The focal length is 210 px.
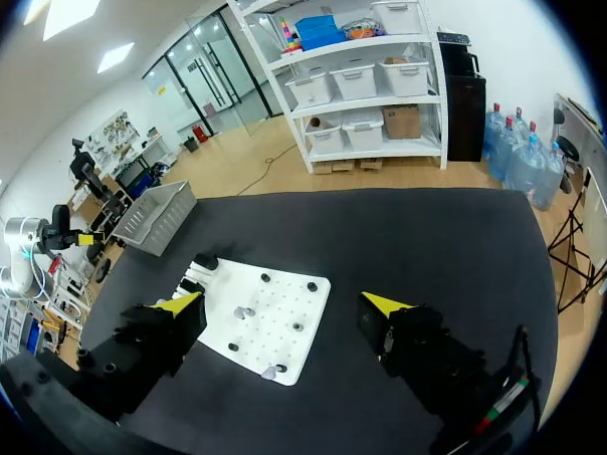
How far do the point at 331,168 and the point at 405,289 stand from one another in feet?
5.341

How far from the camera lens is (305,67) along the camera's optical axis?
1487 mm

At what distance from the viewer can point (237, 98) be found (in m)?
2.862

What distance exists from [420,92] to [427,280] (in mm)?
1330

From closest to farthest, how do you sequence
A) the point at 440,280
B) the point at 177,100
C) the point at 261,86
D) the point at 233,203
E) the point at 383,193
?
the point at 440,280 < the point at 383,193 < the point at 233,203 < the point at 261,86 < the point at 177,100

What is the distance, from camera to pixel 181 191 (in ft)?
1.749

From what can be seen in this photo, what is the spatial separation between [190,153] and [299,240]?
4.544 metres

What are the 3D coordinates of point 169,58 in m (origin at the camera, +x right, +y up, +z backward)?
(-2.614, 3.392, -2.567)

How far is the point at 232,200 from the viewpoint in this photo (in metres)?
0.533

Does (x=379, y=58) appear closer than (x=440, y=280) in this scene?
No

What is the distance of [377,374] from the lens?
0.633 feet

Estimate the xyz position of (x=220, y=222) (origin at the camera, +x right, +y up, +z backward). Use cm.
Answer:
(-19.8, 1.2, -48.4)

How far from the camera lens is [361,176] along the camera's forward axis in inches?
63.78

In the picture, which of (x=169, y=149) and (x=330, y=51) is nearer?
(x=330, y=51)

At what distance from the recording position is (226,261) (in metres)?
0.382

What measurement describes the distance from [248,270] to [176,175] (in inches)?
149.18

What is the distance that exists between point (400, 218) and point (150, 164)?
188.66 inches

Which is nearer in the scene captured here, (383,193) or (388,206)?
(388,206)

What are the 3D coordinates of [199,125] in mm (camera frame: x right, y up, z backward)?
(-2269, 2271, -3897)

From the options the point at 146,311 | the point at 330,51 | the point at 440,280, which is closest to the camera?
the point at 146,311

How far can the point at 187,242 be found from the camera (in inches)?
18.91

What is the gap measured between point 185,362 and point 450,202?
0.532 meters

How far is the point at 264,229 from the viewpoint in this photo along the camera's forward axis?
1.362ft
